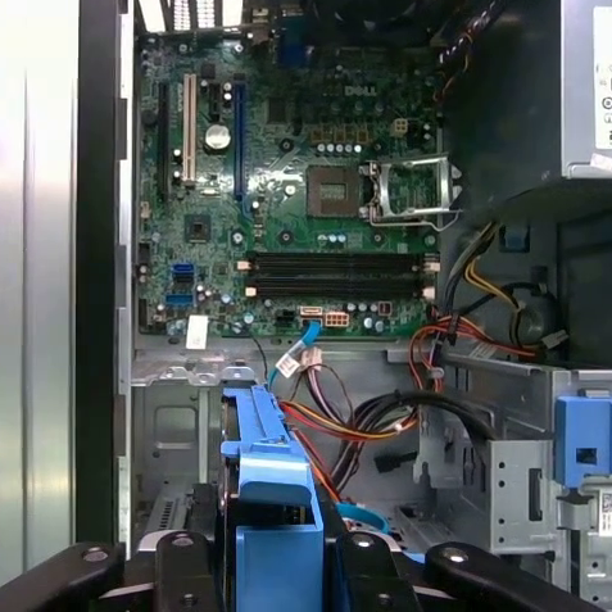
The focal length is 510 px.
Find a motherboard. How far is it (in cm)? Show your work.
Location: (281, 146)
Endpoints: (288, 335), (295, 43)
Apparent size = √((295 - 288)² + (335 - 43)²) = 292 px
True size ≈ 23.0 cm
Distance from the camera = focal length × true size / apparent size = 510 × 23.0 / 292 = 40.2 cm
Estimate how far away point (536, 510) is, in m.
0.27
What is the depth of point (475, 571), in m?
0.10
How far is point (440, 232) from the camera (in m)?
0.42
